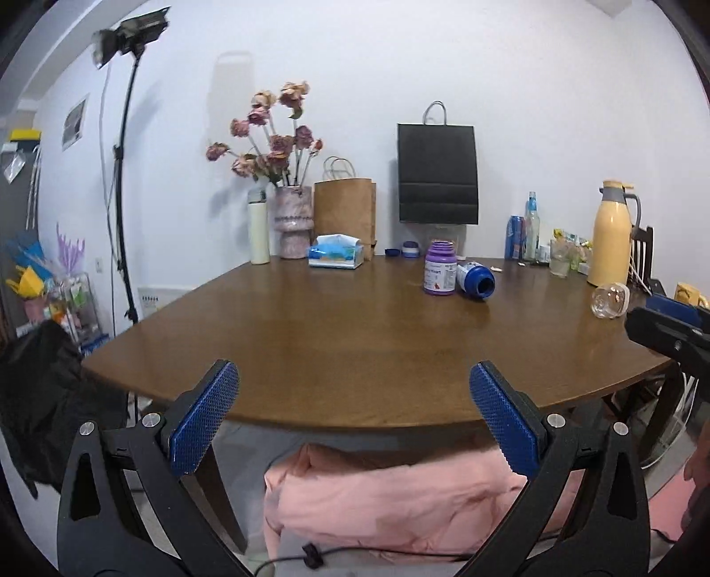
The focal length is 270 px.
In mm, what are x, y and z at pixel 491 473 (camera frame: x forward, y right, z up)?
(193, 134, -186)

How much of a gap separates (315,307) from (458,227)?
68.5 cm

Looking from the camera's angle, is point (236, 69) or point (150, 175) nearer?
point (236, 69)

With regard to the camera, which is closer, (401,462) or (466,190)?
(401,462)

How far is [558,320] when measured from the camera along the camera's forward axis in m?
0.366

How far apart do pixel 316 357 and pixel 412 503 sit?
19.2cm

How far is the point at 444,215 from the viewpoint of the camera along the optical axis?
0.784m

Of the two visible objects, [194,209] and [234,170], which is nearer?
[234,170]

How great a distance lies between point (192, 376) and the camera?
245 mm

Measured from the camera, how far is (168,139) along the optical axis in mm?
875

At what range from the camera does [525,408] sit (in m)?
0.069

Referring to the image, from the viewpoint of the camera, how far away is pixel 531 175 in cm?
83.3

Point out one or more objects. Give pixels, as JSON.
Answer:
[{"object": "cup", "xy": [610, 301]}]

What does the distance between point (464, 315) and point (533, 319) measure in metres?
0.124

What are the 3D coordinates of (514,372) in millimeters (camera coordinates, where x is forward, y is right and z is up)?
(250, 176, -97)

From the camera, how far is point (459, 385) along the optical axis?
0.240m

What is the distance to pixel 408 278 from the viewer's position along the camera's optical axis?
2.086ft

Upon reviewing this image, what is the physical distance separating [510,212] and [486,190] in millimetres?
128
